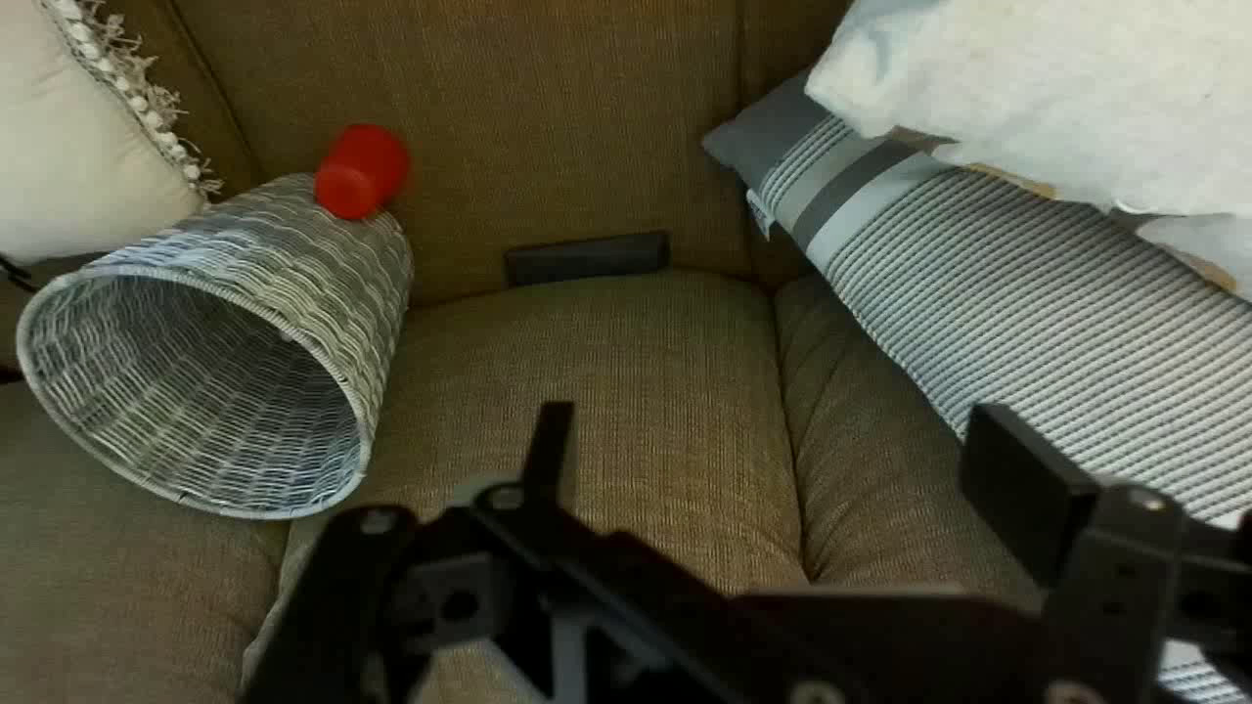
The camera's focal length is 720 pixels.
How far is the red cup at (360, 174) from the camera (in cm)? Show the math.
Real size ≈ 10.0 cm
Edges: (334, 213), (389, 132)
Size in pixels = sqrt((389 - 334)^2 + (213 - 132)^2) = 98 px
Depth = focal length * real size / size in pixels = 720 * 10.0 / 98 = 73.5 cm
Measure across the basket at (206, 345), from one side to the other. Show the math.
Real size ≈ 28.4 cm
Edges: (177, 224), (309, 513)
Size in pixels = sqrt((309 - 177)^2 + (513 - 224)^2) = 318 px
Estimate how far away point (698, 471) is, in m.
0.650
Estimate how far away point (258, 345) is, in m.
0.813
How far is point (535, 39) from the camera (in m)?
0.666
